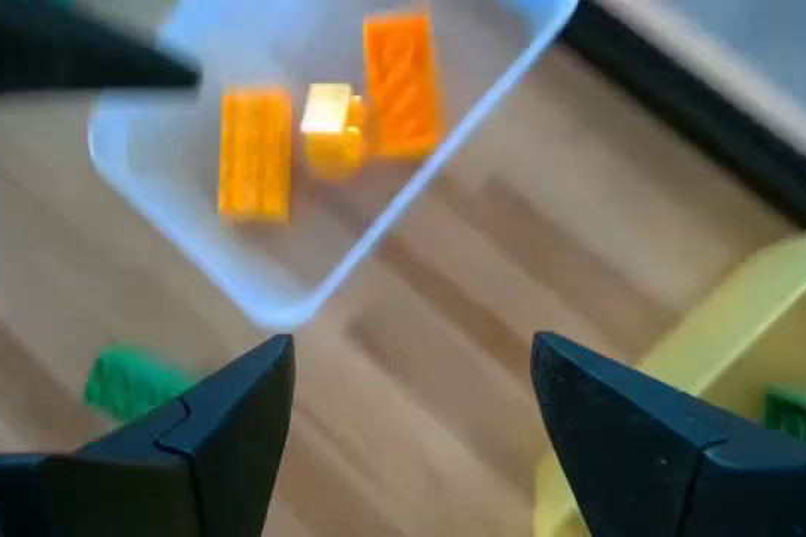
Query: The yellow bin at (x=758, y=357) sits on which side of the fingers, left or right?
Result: Right.
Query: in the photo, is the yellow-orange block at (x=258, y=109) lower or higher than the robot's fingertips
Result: Higher.
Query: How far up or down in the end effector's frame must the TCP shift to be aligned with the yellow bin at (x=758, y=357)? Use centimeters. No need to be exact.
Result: 6 centimeters down.
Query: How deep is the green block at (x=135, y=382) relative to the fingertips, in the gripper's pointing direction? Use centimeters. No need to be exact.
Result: 12 centimeters.
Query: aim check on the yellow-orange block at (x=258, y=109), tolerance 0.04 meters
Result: No.
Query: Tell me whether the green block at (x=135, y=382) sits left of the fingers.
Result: Yes.
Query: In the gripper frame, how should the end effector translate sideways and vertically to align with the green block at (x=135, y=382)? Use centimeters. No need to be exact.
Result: 13 centimeters left, 9 centimeters down.
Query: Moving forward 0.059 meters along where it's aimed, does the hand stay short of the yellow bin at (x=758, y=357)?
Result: Yes.
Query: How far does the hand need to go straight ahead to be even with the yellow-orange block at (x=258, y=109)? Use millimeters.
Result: 157 millimeters.
